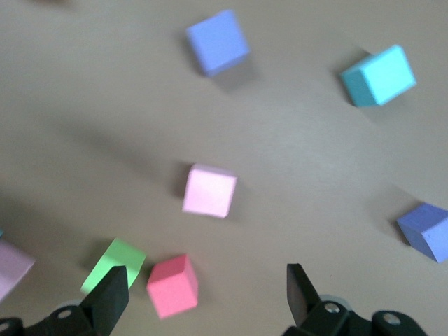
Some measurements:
In the wrist camera image, pointing straight at the light cyan block at (379,76) requires the gripper to move up.
In the left-right direction, the light cyan block at (379,76) is displaced from the claw by 23 cm right.
In the pointing direction, the distance still to close between the jaws and the light cyan block at (379,76) is 23 cm.
